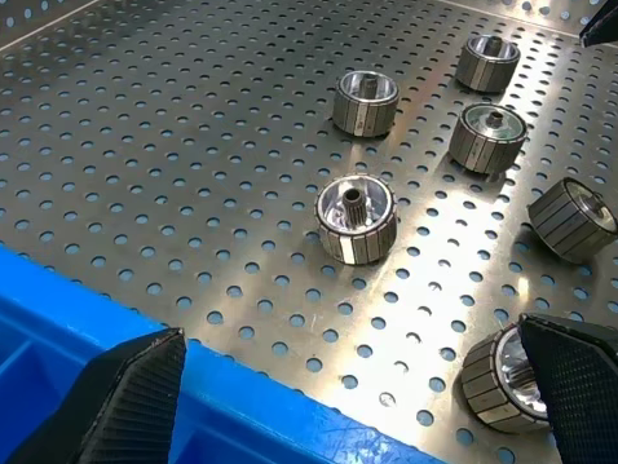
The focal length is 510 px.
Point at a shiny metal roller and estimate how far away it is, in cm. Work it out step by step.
Pixel: (367, 96)
Endpoints: (358, 136), (372, 71)
Apparent span = sqrt((372 - 358)^2 + (136 - 71)^2) = 66 px
Real span: about 4.4 cm
Depth = focal length * real span / apparent span = 510 * 4.4 / 66 = 34.0 cm
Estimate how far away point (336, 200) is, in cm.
25.5
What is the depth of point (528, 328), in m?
0.102
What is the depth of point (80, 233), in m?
0.262
